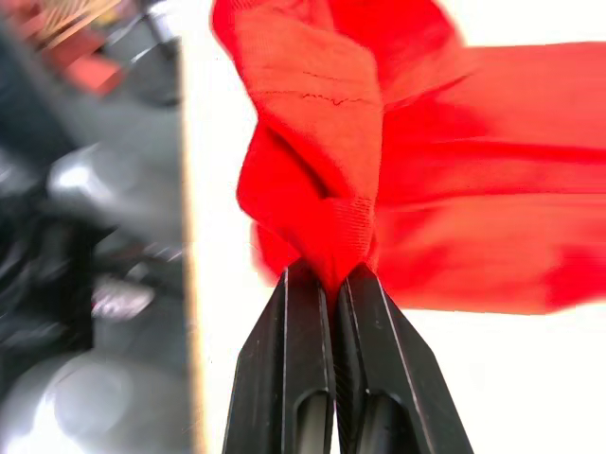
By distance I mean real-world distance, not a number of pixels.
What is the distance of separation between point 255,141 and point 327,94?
24 mm

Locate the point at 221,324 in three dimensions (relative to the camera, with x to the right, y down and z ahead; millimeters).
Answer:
(-40, 49, 180)

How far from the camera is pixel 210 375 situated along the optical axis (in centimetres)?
16.8

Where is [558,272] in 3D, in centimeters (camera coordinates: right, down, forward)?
(11.5, 2.2, 16.6)

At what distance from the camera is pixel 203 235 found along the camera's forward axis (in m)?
0.206

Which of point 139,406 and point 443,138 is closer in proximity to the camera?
point 443,138

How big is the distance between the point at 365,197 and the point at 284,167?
22mm

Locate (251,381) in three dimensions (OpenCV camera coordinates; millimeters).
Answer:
(-8, 25, 59)

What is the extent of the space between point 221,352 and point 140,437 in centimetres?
19.1

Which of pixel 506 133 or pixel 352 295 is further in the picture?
pixel 506 133

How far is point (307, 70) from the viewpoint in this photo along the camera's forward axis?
0.333ft

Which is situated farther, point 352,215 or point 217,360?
point 217,360

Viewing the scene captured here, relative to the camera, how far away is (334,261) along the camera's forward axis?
7.6 cm

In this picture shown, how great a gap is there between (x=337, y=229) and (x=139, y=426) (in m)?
0.312

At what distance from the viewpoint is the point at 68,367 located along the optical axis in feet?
0.969

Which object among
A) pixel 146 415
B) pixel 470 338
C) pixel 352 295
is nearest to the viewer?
pixel 352 295

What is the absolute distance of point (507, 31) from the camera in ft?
0.792

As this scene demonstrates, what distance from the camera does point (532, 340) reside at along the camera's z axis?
0.507ft

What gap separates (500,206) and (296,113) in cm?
13.7

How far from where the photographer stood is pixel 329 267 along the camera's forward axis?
0.247ft

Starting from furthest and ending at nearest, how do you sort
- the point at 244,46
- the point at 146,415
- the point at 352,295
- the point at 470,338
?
the point at 146,415, the point at 470,338, the point at 244,46, the point at 352,295

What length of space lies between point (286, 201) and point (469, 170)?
0.454 ft

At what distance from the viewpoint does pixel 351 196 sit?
0.279 ft
